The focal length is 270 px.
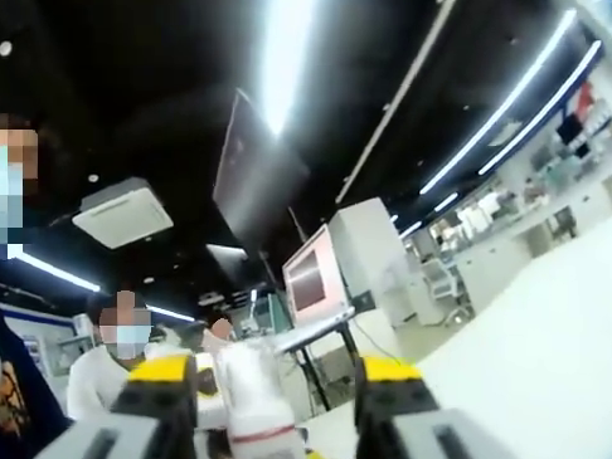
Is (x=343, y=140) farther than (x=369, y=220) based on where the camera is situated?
No

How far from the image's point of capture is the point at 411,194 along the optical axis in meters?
5.37

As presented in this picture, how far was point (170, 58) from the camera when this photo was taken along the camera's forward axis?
1.41 m

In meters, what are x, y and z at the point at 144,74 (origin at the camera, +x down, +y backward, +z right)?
(-1.155, -1.404, -1.118)

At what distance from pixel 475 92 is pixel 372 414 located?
4326 millimetres

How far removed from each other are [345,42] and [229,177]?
1.91 metres

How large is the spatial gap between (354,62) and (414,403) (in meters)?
2.72

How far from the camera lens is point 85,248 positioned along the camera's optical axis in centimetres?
261.1

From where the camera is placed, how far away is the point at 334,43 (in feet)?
6.25

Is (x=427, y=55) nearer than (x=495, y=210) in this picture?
Yes

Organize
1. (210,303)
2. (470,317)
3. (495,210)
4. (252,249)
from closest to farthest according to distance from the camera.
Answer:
(252,249) → (470,317) → (495,210) → (210,303)

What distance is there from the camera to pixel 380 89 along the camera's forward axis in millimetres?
2609

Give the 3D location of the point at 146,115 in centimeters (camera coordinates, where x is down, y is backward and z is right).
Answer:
(-95.8, -171.0, -125.0)

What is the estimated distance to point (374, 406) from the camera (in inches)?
2.67

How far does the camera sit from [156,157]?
2.14m

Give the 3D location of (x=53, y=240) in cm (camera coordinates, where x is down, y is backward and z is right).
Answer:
(9.2, -215.7, -310.7)

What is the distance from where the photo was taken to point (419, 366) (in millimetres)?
491

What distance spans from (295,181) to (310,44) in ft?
6.22

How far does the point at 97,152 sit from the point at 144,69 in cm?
88.6

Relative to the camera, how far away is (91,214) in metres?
1.96

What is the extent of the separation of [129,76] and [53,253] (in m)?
2.74

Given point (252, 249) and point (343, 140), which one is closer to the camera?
point (252, 249)

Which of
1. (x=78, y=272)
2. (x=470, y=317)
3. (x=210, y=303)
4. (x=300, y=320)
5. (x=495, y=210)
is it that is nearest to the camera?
(x=300, y=320)
